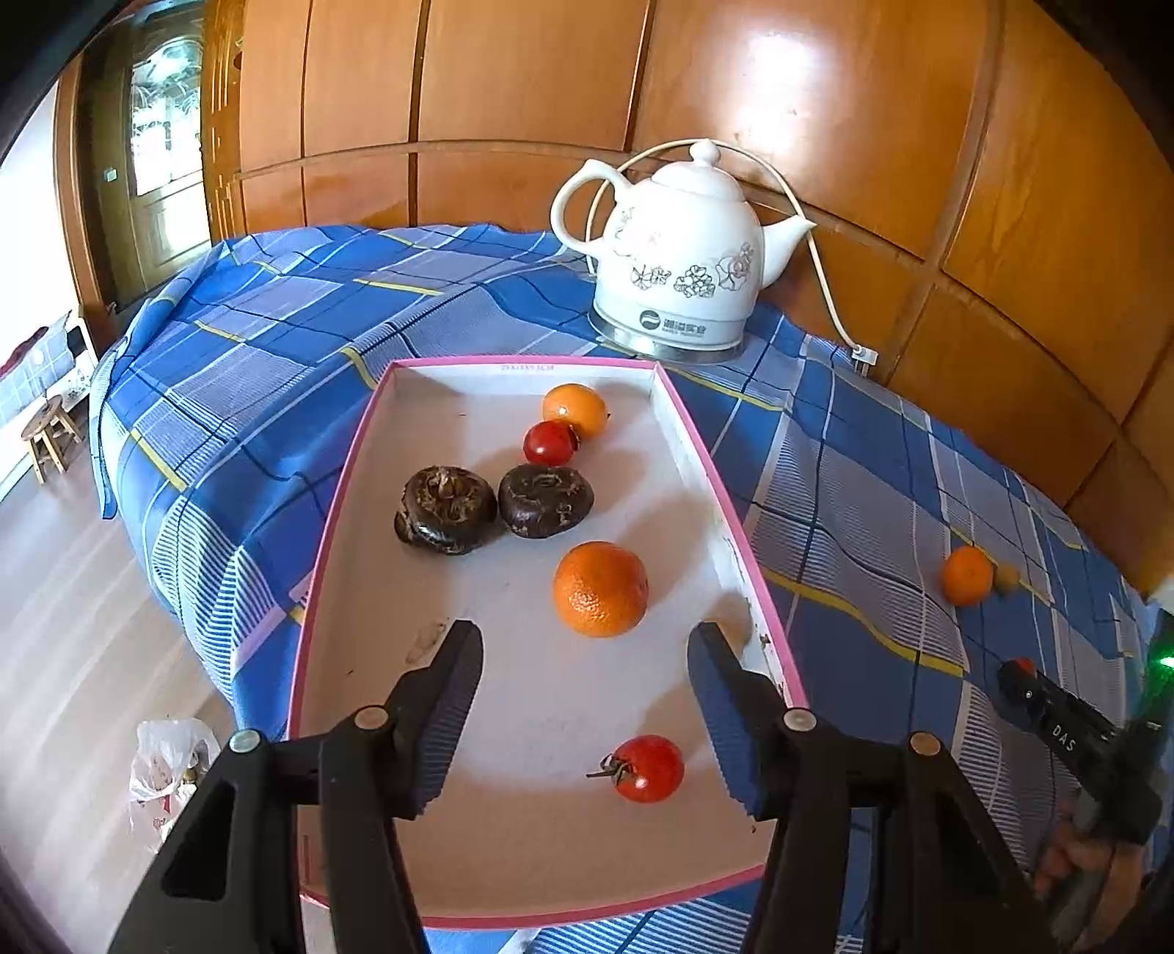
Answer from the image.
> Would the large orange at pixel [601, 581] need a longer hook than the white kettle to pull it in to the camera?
no
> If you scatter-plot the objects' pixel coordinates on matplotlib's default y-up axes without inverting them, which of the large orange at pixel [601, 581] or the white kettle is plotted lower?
the white kettle
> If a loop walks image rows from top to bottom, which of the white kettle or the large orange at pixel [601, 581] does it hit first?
the white kettle
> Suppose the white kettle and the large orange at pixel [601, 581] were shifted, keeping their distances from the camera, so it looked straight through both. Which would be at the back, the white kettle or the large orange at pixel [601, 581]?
the white kettle
